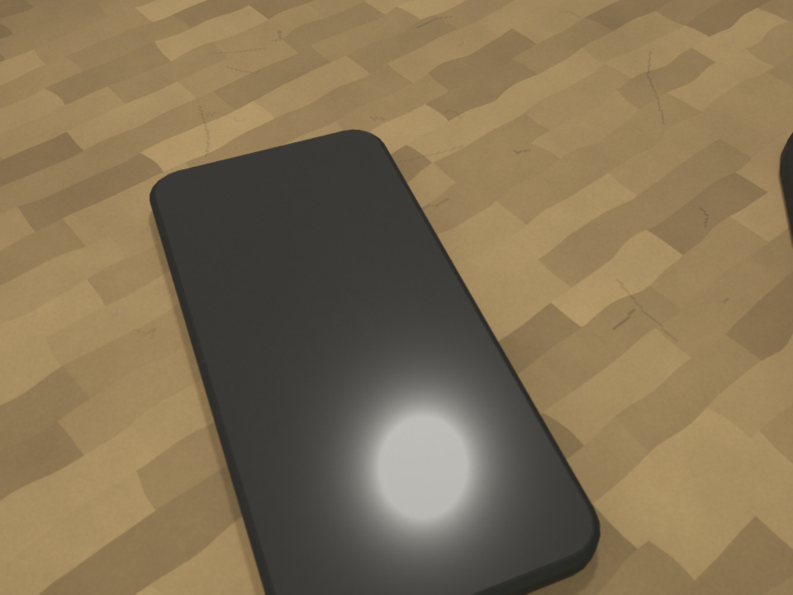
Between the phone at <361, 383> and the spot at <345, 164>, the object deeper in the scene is the spot at <345, 164>.
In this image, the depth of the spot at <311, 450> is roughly 18.9 cm.
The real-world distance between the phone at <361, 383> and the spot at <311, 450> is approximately 2.1 cm.
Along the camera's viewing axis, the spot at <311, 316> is 21.3 cm out.
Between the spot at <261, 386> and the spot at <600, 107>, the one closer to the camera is the spot at <261, 386>.
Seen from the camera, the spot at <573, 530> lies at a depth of 17.8 cm.
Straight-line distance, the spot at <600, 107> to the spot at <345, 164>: 9.1 cm.
